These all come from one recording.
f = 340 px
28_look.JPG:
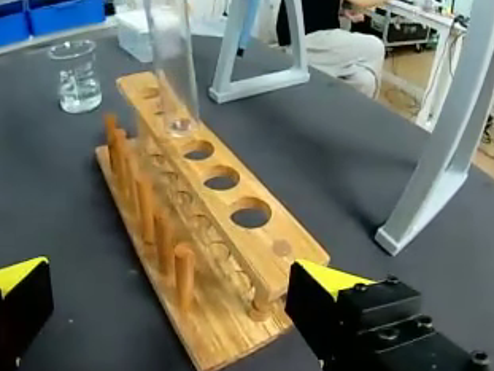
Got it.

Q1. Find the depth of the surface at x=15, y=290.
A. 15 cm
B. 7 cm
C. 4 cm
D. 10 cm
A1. B

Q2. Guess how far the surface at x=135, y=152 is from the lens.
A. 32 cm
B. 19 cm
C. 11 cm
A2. A

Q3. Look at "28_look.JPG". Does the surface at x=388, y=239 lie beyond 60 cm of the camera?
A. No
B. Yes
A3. A

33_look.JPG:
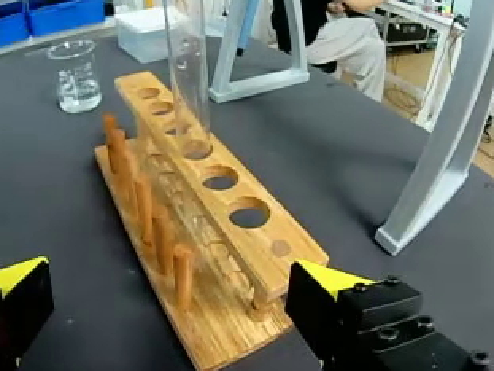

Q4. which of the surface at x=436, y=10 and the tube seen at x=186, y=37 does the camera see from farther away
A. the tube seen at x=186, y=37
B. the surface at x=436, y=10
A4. B

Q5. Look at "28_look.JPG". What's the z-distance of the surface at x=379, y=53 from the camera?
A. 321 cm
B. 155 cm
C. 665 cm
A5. B

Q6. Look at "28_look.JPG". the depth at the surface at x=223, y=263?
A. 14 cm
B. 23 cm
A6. B

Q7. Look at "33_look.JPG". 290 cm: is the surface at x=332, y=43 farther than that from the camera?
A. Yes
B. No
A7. B

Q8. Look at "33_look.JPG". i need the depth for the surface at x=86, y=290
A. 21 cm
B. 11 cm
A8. A

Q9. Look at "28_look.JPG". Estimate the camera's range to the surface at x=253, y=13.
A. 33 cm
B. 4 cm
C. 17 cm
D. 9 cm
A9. A

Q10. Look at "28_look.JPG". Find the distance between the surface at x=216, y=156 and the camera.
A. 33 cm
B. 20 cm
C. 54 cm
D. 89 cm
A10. B

